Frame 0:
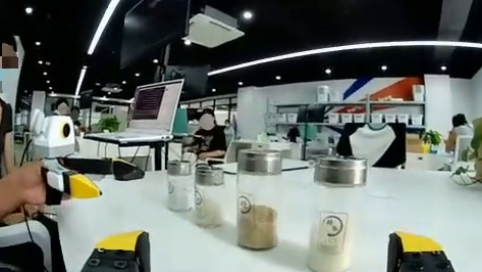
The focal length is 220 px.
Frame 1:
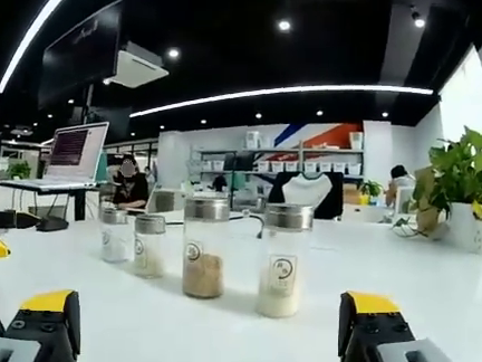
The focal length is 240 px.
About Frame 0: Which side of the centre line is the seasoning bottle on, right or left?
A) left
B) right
B) right
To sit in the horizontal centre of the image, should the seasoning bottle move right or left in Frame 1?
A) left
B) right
B) right
